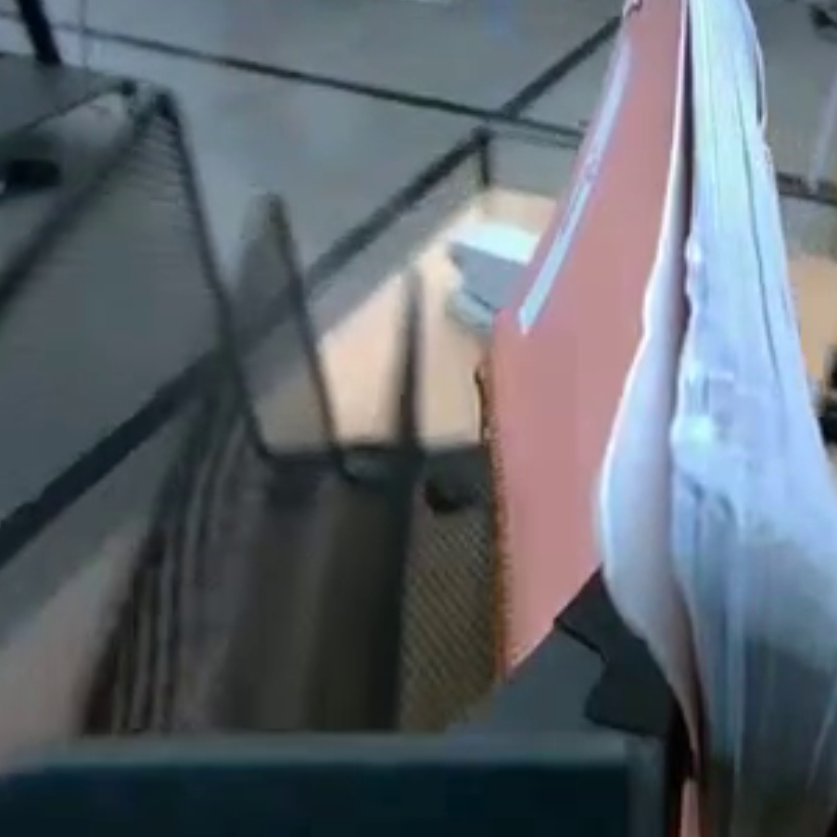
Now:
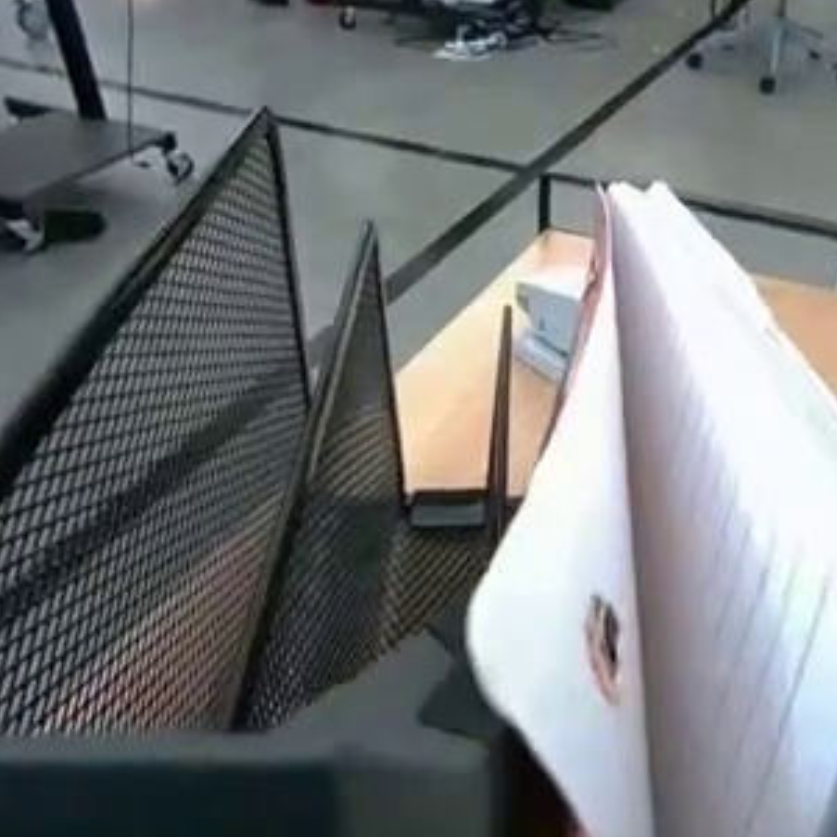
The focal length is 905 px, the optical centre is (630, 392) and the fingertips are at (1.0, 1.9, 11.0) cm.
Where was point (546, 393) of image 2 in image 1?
[471, 345]
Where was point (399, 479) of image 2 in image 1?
[327, 438]
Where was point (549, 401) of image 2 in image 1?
[472, 353]
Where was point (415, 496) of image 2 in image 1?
[345, 449]
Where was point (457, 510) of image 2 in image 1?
[379, 461]
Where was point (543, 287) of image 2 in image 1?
[478, 248]
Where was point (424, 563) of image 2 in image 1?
[350, 512]
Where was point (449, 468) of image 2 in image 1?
[375, 422]
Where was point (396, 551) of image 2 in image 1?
[324, 502]
